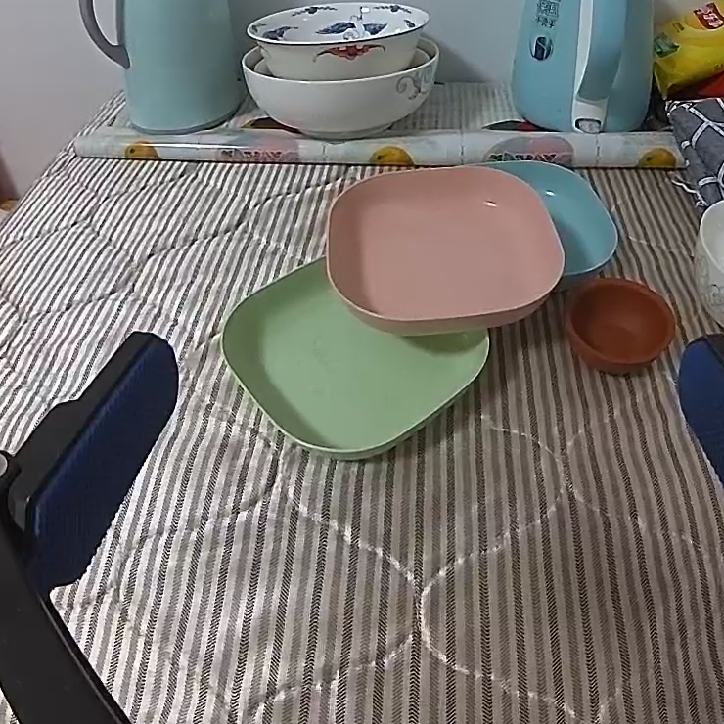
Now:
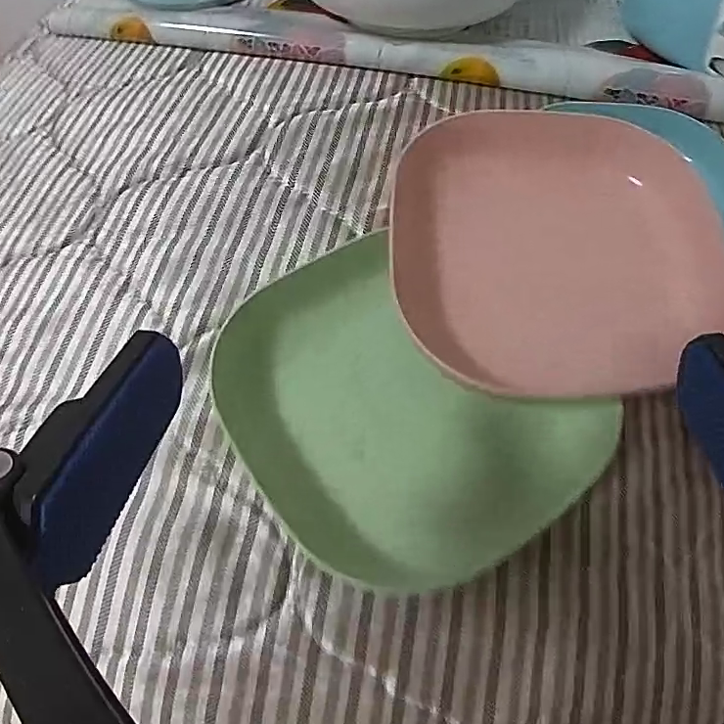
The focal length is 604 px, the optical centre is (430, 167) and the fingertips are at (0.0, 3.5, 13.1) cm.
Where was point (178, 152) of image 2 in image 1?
[187, 229]
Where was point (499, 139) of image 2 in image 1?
[398, 189]
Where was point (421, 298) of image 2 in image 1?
[352, 286]
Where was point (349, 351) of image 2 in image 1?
[312, 333]
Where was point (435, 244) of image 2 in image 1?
[361, 256]
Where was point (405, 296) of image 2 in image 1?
[341, 286]
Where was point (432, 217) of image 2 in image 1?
[358, 242]
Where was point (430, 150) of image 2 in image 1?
[353, 202]
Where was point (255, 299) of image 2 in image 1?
[247, 301]
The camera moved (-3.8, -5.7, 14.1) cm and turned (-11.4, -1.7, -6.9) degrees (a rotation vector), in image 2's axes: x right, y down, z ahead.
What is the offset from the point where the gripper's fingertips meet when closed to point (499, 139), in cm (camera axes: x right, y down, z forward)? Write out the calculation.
Same point in image 1: (398, 189)
Lens distortion: small
Without the rotation = (398, 189) rotated by (11.4, 1.7, 6.9) degrees = (421, 65)
Shift in x = 421 - 499 = -78 px
Pixels from centre = 421 - 430 = -9 px
Depth = (focal length · move right - pixels from centre · move ahead) / shift = (604 · (-3.8) - (-9) · 14.1) / (-78) = (-2295.2 - (-126.9)) / (-78) = -2168.3 / (-78) = 27.8 cm
Right of the camera = (x - centre x) · depth / focal length = (499 - 430) · 27.8 / 604 = 3.2 cm
Down from the camera = (y - centre y) · depth / focal length = (139 - 167) · 27.8 / 604 = -1.3 cm
From the fingertips = (right, down, depth) - fingertips = (3.2, -1.3, 27.8) - (0.0, 3.5, 13.1) = (3.2, -4.8, 14.7) cm
Between the fingers? no
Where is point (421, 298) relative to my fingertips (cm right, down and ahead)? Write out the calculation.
Same point in image 1: (352, 286)
Lens distortion: small
Without the rotation = (352, 286) rotated by (11.4, 1.7, 6.9) degrees = (365, 156)
Shift in y = 156 - 298 = -142 px
Pixels from centre = 156 - 167 = -11 px
Depth = (focal length · move down - pixels from centre · move ahead) / shift = (604 · (-5.7) - (-11) · 14.1) / (-142) = (-3442.8 - (-155.1)) / (-142) = -3287.7 / (-142) = 23.2 cm
Right of the camera = (x - centre x) · depth / focal length = (421 - 430) · 23.2 / 604 = -0.3 cm
Down from the camera = (y - centre y) · depth / focal length = (298 - 167) · 23.2 / 604 = 5.0 cm
From the fingertips = (right, down, depth) - fingertips = (-0.3, 5.0, 23.2) - (0.0, 3.5, 13.1) = (-0.3, 1.5, 10.1) cm
Between the fingers? no
